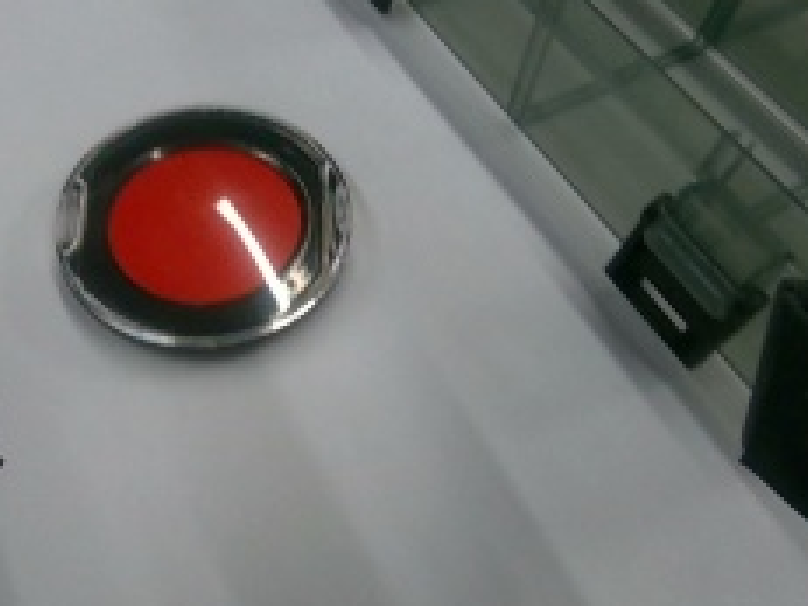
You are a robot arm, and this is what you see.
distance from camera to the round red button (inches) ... 6
